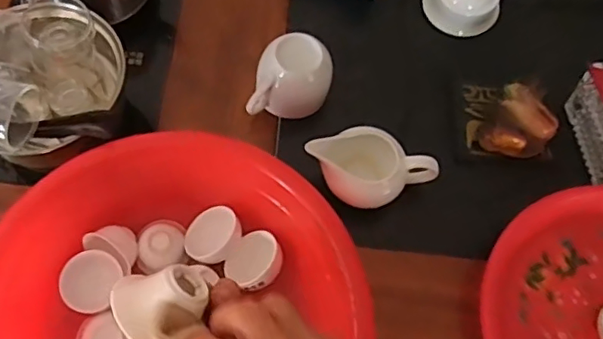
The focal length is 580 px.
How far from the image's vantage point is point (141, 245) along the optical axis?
515mm

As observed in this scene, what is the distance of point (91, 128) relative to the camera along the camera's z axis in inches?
18.74

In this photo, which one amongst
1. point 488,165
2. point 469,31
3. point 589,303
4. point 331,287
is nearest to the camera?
point 331,287

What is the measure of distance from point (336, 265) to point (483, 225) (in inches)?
8.70

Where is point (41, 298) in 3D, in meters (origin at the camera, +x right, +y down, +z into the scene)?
(-0.221, 0.109, 0.479)

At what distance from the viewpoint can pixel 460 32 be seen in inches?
27.21

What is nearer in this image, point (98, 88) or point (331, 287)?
point (331, 287)

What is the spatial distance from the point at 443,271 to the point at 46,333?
364 mm

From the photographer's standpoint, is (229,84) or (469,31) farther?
(469,31)

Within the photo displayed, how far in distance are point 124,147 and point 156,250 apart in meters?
0.096

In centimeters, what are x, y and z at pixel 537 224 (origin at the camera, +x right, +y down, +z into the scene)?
(21.1, 4.9, 54.7)

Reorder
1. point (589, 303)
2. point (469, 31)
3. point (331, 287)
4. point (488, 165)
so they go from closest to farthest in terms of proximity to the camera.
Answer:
point (331, 287)
point (589, 303)
point (488, 165)
point (469, 31)

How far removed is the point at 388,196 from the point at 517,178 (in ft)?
0.464

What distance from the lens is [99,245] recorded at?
1.659 ft

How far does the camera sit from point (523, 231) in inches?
21.38

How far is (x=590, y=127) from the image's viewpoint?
59.5 cm

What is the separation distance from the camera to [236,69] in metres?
0.624

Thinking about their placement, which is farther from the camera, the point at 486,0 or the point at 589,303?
the point at 486,0

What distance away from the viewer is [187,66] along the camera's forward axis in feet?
2.056

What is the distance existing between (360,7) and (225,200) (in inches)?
11.63

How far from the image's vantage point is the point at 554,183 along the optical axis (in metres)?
0.595

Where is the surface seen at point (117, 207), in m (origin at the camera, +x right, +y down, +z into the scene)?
(-0.171, 0.035, 0.526)

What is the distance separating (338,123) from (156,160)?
0.203m
